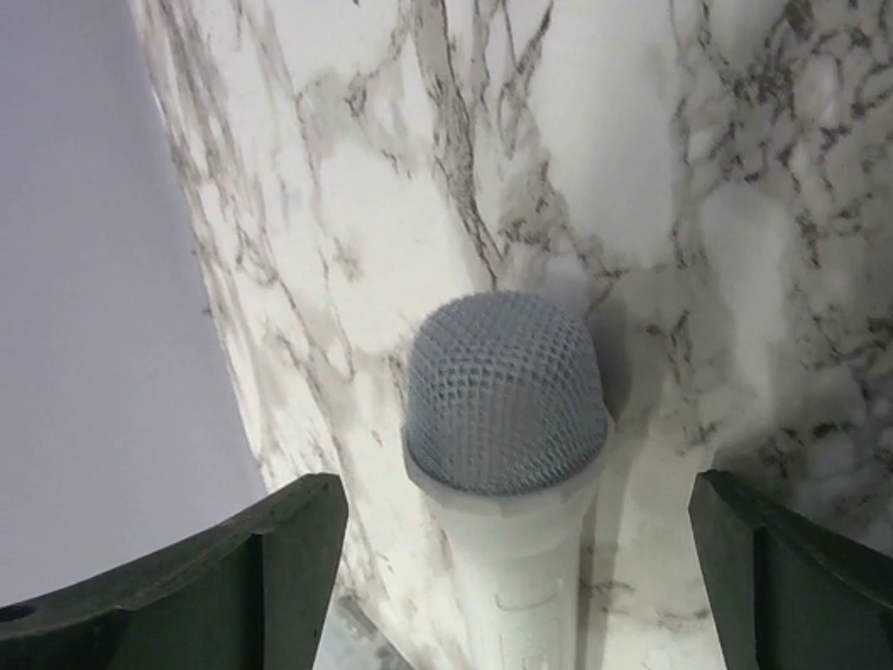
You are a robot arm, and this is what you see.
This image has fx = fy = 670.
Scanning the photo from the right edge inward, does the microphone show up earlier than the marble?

no

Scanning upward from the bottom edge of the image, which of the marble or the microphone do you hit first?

the microphone

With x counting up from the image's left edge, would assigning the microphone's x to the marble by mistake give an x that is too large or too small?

too small

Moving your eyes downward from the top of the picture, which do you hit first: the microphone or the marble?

the marble

